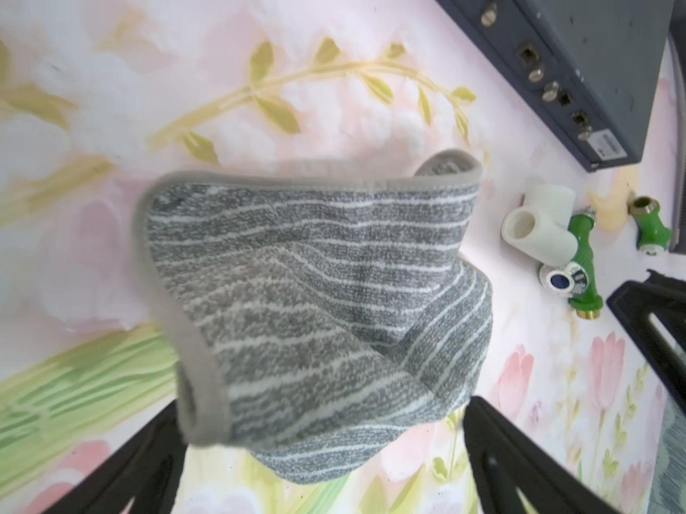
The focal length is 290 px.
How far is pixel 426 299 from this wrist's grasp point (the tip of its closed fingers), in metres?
0.095

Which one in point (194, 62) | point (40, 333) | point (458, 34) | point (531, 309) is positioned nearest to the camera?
point (40, 333)

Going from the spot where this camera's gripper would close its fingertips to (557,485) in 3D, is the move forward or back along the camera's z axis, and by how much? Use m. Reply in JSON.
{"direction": "back", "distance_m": 0.032}

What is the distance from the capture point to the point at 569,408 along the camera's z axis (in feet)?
1.191

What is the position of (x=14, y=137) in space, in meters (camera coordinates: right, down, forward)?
(-0.141, -0.048, 0.115)

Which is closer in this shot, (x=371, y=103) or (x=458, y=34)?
(x=371, y=103)

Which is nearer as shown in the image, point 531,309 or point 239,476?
point 239,476

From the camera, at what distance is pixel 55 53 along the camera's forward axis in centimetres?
12.0

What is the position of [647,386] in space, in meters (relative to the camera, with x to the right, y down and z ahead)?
(0.477, 0.191, 0.482)

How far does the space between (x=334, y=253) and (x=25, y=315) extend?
0.481 ft

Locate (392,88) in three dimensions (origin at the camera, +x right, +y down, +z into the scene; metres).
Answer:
(0.036, -0.115, 0.210)

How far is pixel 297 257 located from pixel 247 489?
13.5cm

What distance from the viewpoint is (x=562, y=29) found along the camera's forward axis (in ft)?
0.761

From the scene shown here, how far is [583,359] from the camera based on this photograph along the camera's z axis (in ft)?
1.227

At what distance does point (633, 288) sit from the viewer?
0.143 m

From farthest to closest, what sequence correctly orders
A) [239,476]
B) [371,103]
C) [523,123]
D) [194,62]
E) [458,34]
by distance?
[523,123] → [458,34] → [371,103] → [239,476] → [194,62]

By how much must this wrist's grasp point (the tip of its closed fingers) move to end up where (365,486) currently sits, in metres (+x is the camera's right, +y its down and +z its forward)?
(0.021, 0.110, 0.121)

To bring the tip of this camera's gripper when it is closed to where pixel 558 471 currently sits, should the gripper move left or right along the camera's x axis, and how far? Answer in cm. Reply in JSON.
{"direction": "right", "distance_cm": 5.3}

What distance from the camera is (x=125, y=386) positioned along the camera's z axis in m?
0.140

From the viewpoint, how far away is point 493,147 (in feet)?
0.883

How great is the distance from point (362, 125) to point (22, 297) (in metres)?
0.201

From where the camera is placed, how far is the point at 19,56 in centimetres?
11.4

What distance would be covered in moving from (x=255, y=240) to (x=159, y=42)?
0.344 feet

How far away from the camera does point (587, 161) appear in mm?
338

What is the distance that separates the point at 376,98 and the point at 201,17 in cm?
11.5

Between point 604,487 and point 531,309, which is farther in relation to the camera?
point 604,487

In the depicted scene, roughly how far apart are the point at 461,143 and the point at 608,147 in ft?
0.609
